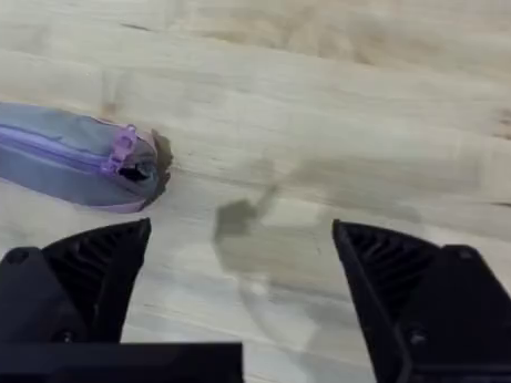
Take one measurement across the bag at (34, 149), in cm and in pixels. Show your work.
Actual span ≈ 7.3 cm
Edge pixels: (26, 186), (44, 107)
Span in pixels = √((44 - 26)² + (186 - 107)²) = 81 px
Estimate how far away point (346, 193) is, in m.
0.388
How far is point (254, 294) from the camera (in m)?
0.401
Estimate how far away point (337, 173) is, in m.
0.388
